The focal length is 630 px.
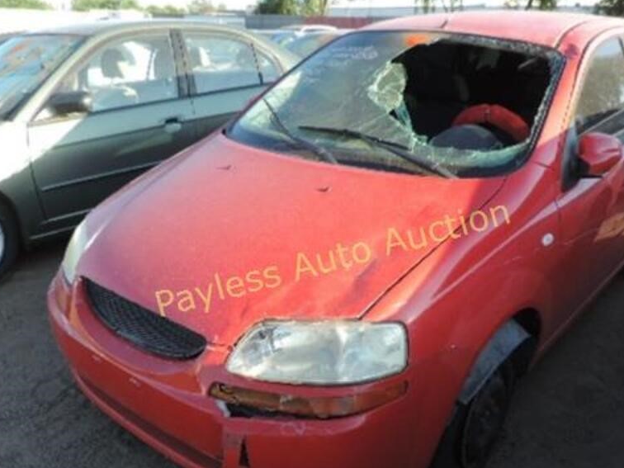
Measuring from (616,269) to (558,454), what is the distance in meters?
1.22

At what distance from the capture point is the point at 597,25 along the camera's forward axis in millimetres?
3050

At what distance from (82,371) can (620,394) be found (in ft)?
7.74

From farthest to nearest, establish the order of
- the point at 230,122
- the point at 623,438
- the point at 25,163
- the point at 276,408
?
the point at 25,163
the point at 230,122
the point at 623,438
the point at 276,408

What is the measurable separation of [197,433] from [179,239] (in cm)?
67

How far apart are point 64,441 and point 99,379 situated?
57 cm

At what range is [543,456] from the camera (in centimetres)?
247

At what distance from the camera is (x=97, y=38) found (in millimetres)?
4330

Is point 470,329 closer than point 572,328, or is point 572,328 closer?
point 470,329

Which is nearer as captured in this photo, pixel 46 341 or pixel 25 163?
pixel 46 341

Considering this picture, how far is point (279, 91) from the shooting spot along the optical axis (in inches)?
125

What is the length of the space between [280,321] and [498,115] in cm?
169

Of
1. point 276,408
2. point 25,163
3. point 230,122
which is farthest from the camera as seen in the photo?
point 25,163

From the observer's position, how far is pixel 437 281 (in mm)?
1881

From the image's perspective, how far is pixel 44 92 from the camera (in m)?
3.99

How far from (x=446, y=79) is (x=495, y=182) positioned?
1351 millimetres

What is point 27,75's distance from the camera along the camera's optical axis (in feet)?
13.7

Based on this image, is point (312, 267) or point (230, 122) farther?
point (230, 122)

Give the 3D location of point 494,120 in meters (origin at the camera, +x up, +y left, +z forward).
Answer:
(0.52, -0.85, 2.92)

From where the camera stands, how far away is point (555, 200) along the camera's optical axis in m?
2.35

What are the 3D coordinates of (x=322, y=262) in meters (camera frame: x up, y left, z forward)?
(-0.09, -0.03, 1.99)

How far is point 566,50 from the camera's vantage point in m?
2.70

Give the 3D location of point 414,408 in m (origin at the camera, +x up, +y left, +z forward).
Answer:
(-0.51, -0.30, 1.83)
